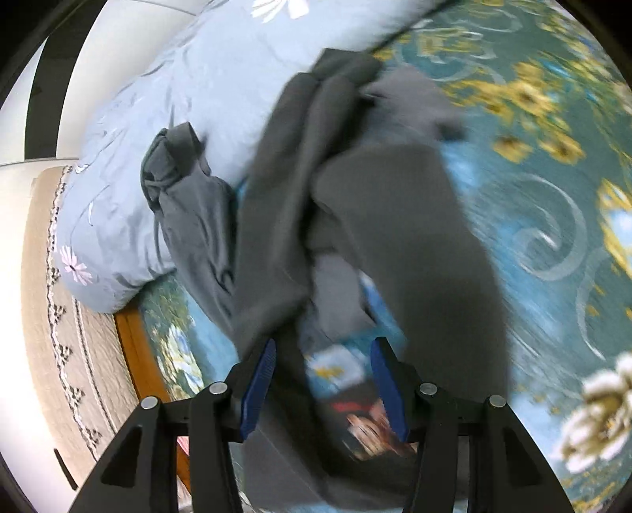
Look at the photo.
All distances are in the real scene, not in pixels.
From point (281, 367) to point (182, 343) it is 42 centimetres.
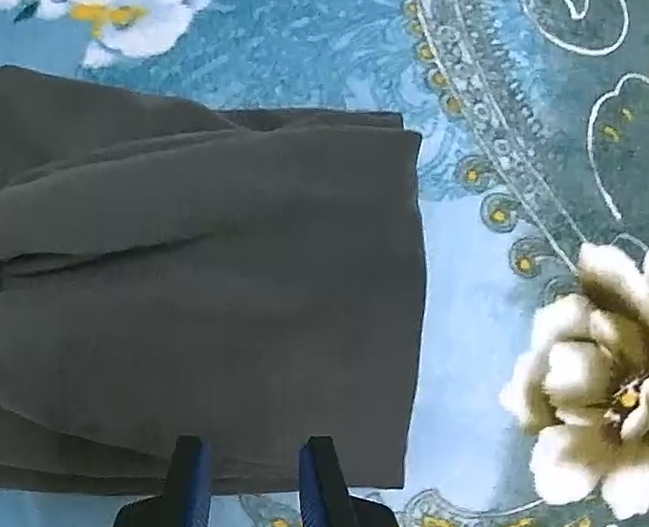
From point (526, 492) to point (546, 288) it is 12 centimetres.
